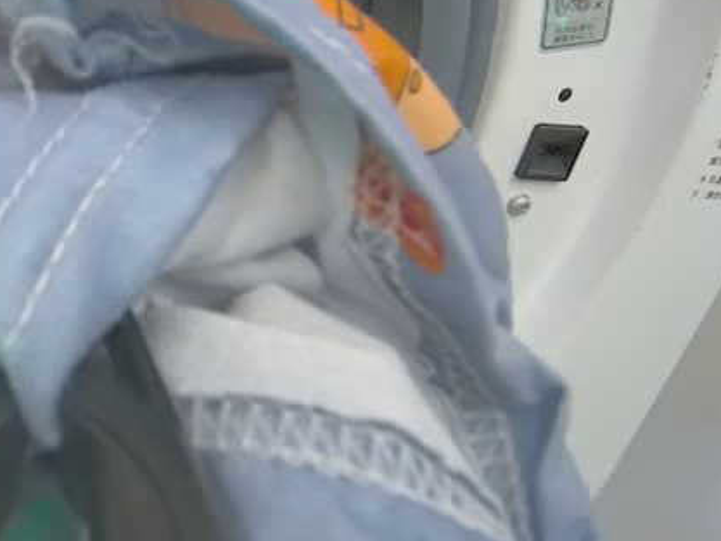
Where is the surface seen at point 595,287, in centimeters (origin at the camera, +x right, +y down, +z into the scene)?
(8.3, 0.4, 36.9)

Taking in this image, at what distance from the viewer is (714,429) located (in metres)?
1.07

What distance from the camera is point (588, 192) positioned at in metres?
0.36

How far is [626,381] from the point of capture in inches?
16.21

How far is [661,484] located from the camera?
96.4cm

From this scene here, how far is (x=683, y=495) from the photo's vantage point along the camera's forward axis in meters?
0.96

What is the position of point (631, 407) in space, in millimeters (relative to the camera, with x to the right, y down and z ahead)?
(106, 54, 424)

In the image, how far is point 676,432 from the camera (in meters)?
1.04

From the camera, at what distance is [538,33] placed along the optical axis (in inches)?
12.08

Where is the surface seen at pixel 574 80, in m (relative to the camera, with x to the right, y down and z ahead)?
(0.071, -0.066, 0.326)

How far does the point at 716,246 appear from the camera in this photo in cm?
38.3

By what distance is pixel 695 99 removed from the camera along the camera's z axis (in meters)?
0.33
